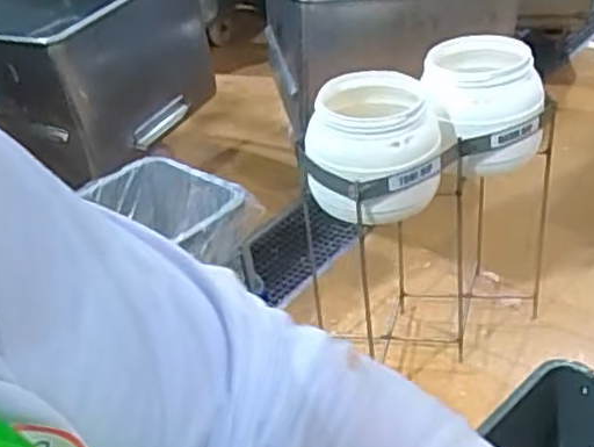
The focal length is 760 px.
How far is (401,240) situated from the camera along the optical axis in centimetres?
217.0

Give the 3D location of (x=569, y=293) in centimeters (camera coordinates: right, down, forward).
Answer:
(70.1, 17.9, 196.5)

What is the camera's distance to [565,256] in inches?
82.66

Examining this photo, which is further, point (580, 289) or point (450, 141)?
point (580, 289)

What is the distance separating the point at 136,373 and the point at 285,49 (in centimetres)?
205.2

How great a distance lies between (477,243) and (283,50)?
0.80 meters

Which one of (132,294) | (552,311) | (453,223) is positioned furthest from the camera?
(453,223)

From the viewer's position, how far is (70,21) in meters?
2.71

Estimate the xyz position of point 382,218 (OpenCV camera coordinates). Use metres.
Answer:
(0.165, -0.009, 1.476)

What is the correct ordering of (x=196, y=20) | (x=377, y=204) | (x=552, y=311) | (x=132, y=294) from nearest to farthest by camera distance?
(x=132, y=294)
(x=377, y=204)
(x=552, y=311)
(x=196, y=20)

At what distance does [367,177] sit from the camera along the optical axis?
1431mm

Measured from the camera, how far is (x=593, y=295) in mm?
1972

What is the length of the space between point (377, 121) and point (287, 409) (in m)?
1.14

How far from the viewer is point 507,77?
1530mm

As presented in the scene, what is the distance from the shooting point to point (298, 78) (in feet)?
7.02

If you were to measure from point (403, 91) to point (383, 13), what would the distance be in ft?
1.93

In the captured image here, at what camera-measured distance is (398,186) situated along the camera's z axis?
1444 mm

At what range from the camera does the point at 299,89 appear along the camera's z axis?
210.9 cm

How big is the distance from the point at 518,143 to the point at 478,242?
0.55 metres

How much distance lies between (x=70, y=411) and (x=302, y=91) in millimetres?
1891

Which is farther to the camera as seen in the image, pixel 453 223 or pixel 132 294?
pixel 453 223

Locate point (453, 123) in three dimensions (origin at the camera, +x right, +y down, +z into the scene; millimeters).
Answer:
(316, -202, 1540)
